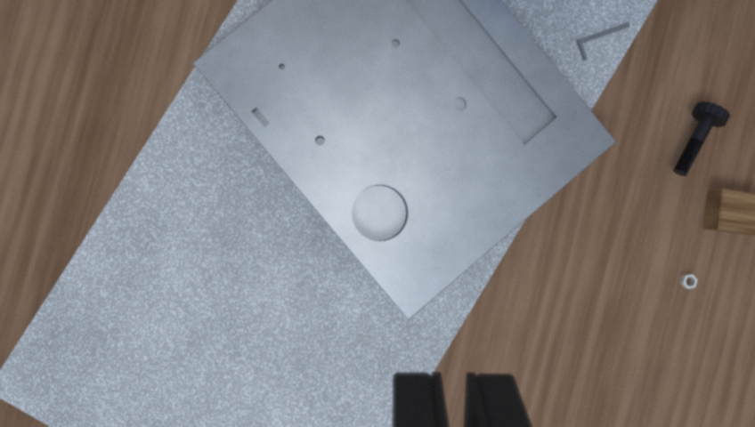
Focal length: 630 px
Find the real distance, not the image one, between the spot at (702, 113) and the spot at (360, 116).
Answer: 245 millimeters
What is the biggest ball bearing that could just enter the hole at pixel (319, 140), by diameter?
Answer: 6 millimeters
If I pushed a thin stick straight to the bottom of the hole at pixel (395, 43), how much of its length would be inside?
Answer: 4 millimeters
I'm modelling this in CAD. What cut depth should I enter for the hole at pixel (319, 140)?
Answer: 11 millimeters
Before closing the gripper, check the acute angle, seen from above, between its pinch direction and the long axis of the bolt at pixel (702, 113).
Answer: 62°
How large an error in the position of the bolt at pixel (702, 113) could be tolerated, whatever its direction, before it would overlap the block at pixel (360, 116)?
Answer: 54 millimeters
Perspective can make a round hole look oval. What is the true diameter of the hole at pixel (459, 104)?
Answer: 9 millimeters
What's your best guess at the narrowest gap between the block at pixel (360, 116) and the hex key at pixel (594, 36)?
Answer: 30 millimeters
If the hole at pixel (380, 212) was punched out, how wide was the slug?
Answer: 37 millimeters
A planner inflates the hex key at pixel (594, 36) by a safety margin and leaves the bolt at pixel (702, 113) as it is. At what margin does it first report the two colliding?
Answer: 73 millimeters
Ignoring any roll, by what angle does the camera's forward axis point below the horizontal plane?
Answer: 86°
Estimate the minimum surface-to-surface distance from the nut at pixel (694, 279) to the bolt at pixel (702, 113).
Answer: 71 millimeters
